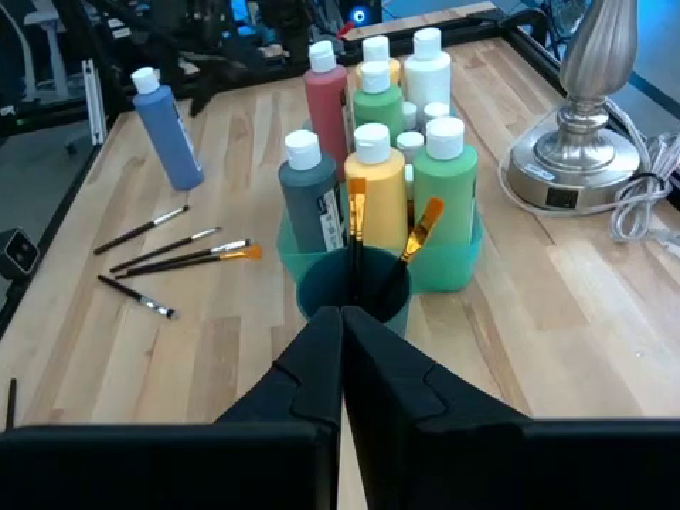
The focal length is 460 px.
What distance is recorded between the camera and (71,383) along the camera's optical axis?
42.4cm

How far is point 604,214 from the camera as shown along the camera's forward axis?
493mm

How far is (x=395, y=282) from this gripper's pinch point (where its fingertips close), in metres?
0.229

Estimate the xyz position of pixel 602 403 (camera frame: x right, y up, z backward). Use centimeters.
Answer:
(19.4, -11.0, -35.5)

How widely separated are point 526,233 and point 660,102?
212.4cm

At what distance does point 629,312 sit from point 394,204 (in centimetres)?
22.2

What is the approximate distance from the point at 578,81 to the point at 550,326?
9.16 inches

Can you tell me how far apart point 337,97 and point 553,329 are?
320 millimetres

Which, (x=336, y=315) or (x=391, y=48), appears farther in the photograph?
(x=391, y=48)

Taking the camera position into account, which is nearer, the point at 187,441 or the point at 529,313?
the point at 187,441

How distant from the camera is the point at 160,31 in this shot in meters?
0.587

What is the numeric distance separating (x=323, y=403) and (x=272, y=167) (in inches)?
23.79

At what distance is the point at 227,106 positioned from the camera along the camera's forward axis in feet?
2.631

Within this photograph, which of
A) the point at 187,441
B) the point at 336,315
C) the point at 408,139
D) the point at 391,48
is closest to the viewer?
the point at 187,441

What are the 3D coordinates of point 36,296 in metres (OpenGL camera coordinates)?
(-0.361, -0.050, -0.517)

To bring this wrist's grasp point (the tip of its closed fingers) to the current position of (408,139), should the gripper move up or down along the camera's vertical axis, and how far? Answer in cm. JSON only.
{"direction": "up", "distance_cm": 13.1}

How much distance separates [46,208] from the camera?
7.293 ft

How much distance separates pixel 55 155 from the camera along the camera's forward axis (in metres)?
2.633

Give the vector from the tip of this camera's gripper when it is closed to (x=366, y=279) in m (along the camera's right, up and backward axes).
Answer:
(0.017, -0.001, -0.244)

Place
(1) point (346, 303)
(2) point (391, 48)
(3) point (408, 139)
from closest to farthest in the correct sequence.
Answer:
(1) point (346, 303)
(3) point (408, 139)
(2) point (391, 48)

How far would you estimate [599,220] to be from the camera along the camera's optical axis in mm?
488

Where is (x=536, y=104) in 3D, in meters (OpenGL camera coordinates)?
(0.274, 0.212, -0.664)

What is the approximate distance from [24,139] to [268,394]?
3586 millimetres

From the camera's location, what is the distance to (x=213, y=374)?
0.414 metres

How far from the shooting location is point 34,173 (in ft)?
8.239

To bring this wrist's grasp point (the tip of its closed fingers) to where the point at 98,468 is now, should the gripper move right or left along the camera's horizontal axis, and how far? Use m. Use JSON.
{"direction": "left", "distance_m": 0.020}
